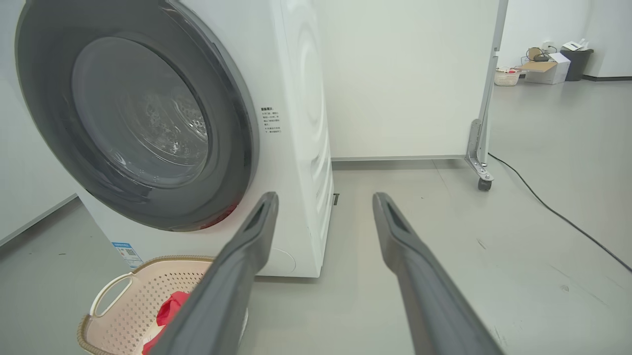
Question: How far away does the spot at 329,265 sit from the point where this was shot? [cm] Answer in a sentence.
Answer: The distance from the camera to the spot at 329,265 is 69.7 cm.

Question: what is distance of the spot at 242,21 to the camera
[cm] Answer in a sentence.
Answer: From where the picture was taken, the spot at 242,21 is about 35.9 cm away.

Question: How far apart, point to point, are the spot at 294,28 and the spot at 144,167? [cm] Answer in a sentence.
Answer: The spot at 294,28 and the spot at 144,167 sit about 39.6 cm from each other.

